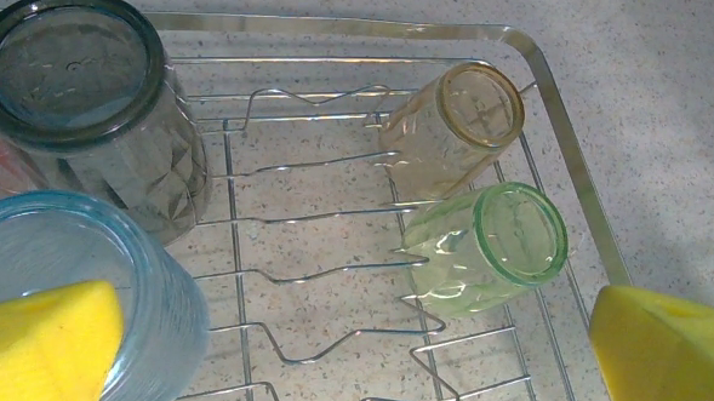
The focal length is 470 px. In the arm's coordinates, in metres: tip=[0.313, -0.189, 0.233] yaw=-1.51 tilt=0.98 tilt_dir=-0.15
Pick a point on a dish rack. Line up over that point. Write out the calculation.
Dish rack: at (326, 343)
Where the gripper would land: (247, 356)
Gap right in the image ~ 0.049 m
Gap up in the image ~ 0.009 m
Image right, in the arm's axes = (cos(yaw), sin(yaw)) = (cos(-1.51), sin(-1.51)) = (0.061, -0.998)
Image up, in the arm's axes = (-sin(yaw), cos(yaw)) = (0.998, 0.061)
Move = gap right * image right + gap up * image up = 0.049 * (0.061, -0.998) + 0.009 * (0.998, 0.061) = (0.012, -0.048) m
Goal = tip + move = (0.313, -0.189) + (0.012, -0.048) = (0.325, -0.237) m
Length of the move = sqrt(0.012**2 + (-0.048)**2) = 0.049 m
Lined up to begin with (within 0.02 m)? 0.049 >= 0.02, so no
